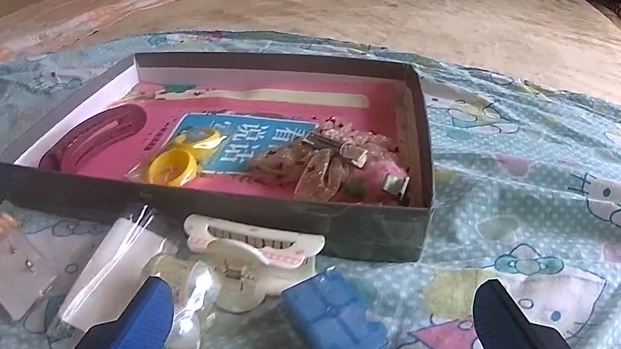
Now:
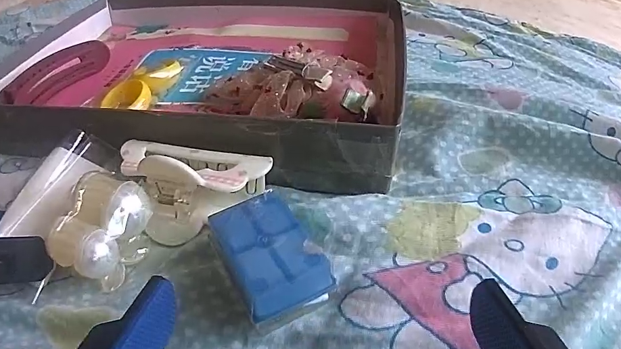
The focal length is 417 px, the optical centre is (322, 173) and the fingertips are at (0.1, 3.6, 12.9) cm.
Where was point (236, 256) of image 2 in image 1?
[310, 326]
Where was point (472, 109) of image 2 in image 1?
[487, 181]
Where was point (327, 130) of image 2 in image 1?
[373, 212]
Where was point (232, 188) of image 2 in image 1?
[292, 265]
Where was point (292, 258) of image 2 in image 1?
[356, 326]
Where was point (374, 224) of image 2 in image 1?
[412, 291]
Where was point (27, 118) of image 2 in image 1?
[78, 185]
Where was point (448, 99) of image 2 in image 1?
[464, 169]
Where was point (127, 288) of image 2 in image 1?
out of view
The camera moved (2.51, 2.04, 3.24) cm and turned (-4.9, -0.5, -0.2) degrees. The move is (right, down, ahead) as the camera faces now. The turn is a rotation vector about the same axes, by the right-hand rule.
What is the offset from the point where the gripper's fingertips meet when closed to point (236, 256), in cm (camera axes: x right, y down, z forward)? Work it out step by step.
Same point in image 1: (310, 326)
Lens distortion: small
Without the rotation = (310, 326) rotated by (4.9, 0.5, 0.2) degrees = (313, 287)
Parallax in x = 313 - 236 = 77 px
Pixels from centre = 313 - 322 = -9 px
Depth = (focal length · move right - pixels from centre · move ahead) / parallax = (417 · 2.51 - (-9) · 3.24) / 77 = (1046.67 - (-29.16)) / 77 = 1075.83 / 77 = 14.0 cm
Right of the camera ≈ -3.0 cm
Down from the camera ≈ 2.9 cm
From the fingertips = (right, down, depth) - fingertips = (-3.0, 2.9, 14.0) - (0.1, 3.6, 12.9) = (-3.1, -0.7, 1.1) cm
Between the fingers? maybe
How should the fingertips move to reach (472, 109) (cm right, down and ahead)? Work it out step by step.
Same point in image 1: (487, 181)
Lens distortion: too large to triangulate
Depth by eye ≈ 22.4 cm
Right of the camera ≈ 8.5 cm
Down from the camera ≈ -3.7 cm
From the fingertips = (right, down, depth) - fingertips = (8.5, -3.7, 22.4) - (0.1, 3.6, 12.9) = (8.4, -7.3, 9.5) cm
Between the fingers? no
